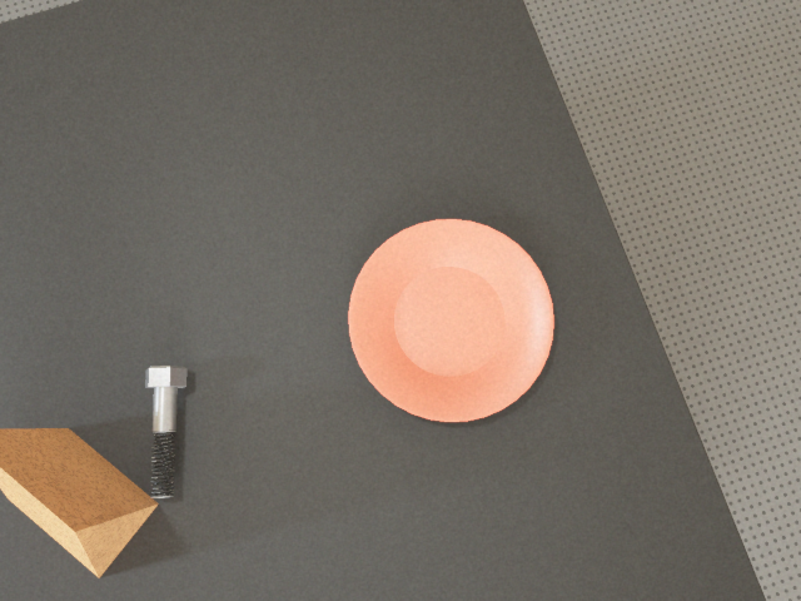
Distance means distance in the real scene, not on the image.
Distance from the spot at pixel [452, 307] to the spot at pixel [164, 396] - 210 mm
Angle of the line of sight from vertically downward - 11 deg
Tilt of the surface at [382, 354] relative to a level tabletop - 25 deg
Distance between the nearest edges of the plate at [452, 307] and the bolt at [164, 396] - 117 mm
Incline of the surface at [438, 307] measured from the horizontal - 0 deg
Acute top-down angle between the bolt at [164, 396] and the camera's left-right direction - 88 deg
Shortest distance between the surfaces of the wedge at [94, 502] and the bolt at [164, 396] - 4 mm
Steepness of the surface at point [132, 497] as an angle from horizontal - 90 deg
